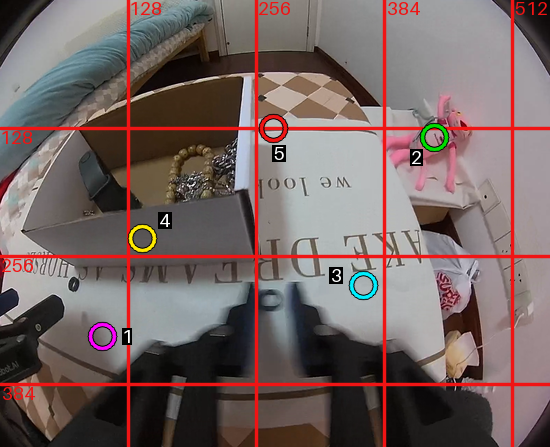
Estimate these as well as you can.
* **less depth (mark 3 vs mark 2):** Mark 3
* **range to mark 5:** 20.7 cm
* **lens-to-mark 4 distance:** 9.8 cm
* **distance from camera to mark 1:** 10.5 cm
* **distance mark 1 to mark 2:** 81.4 cm
